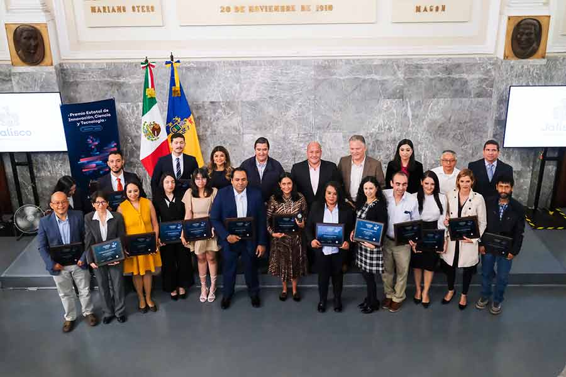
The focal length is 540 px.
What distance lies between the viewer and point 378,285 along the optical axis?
6.80m

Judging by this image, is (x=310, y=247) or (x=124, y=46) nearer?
(x=310, y=247)

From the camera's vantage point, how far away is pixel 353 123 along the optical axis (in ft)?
27.7

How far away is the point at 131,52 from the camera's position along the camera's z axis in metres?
8.17

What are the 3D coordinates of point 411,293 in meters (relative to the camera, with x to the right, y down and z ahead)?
(1.57, 1.29, 6.61)

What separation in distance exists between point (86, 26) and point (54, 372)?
5060 millimetres

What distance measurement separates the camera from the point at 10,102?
7918mm

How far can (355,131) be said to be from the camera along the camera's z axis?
8.50 metres

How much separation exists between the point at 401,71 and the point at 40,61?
536 cm

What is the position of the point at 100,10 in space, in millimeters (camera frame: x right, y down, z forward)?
(-2696, -2631, 7984)

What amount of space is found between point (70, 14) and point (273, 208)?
4.53 m

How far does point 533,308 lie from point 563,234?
2122mm

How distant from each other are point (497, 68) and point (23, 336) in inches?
287

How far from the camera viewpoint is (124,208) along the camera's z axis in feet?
19.4

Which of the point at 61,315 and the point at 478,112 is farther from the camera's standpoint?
the point at 478,112

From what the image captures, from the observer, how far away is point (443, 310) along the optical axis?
6.27m

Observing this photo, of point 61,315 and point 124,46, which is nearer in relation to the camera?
point 61,315

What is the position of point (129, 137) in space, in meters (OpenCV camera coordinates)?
(-2.43, -0.81, 8.59)

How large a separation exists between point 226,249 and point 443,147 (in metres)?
4.18

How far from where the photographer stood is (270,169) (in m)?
6.64

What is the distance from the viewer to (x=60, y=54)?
8195mm
